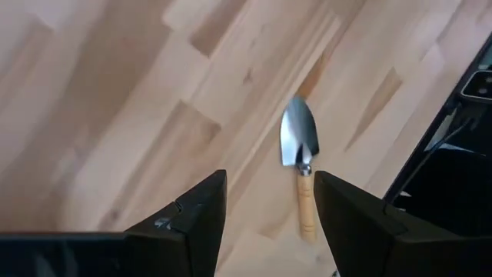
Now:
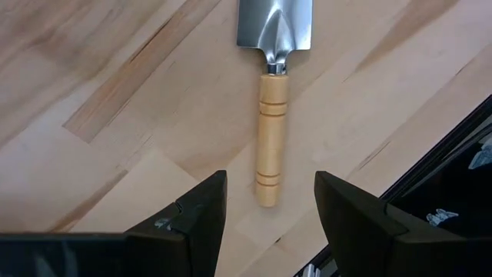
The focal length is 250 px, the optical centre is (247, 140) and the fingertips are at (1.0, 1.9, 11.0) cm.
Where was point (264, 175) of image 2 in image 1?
[306, 226]
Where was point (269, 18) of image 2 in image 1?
[297, 149]
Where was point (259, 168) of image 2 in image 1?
[302, 222]
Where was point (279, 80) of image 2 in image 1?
[308, 178]
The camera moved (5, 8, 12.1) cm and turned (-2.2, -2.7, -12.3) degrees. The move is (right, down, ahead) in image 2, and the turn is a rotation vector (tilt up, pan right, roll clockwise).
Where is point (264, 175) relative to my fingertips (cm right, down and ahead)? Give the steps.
In image 1: (306, 226)
Lens distortion: small
Corrected for the turn = (306, 226) rotated by (2.2, 2.7, 12.3) degrees = (299, 228)
Disparity in y = 228 - 175 = 53 px
Pixels from centre = 228 - 140 = 88 px
Depth = (focal length × move down - pixels from centre × move ahead) / disparity = (250 × 8 - 88 × 12.1) / 53 = (2000 - 1064.8) / 53 = 935.2 / 53 = 17.6 cm
Right of the camera = (x - centre x) × depth / focal length = (264 - 247) × 17.6 / 250 = 1.2 cm
Down from the camera = (y - centre y) × depth / focal length = (175 - 140) × 17.6 / 250 = 2.5 cm
Offset = (right, down, depth) - fingertips = (1.2, 2.5, 17.6) - (1.0, 1.9, 11.0) = (0.2, 0.6, 6.6) cm
If I closed now, would that point be between the fingertips? no
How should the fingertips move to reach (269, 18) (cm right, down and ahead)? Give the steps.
In image 1: (297, 149)
Lens distortion: small
Corrected for the turn = (297, 149) rotated by (2.2, 2.7, 12.3) degrees = (307, 151)
Disparity in y = 151 - 18 = 133 px
Pixels from centre = 151 - 140 = 11 px
Depth = (focal length × move down - pixels from centre × move ahead) / disparity = (250 × 8 - 11 × 12.1) / 133 = (2000 - 133.1) / 133 = 1866.9 / 133 = 14.0 cm
Right of the camera = (x - centre x) × depth / focal length = (269 - 247) × 14.0 / 250 = 1.2 cm
Down from the camera = (y - centre y) × depth / focal length = (18 - 140) × 14.0 / 250 = -6.8 cm
Offset = (right, down, depth) - fingertips = (1.2, -6.8, 14.0) - (1.0, 1.9, 11.0) = (0.2, -8.7, 3.0) cm
If I closed now, would that point be between the fingertips? no
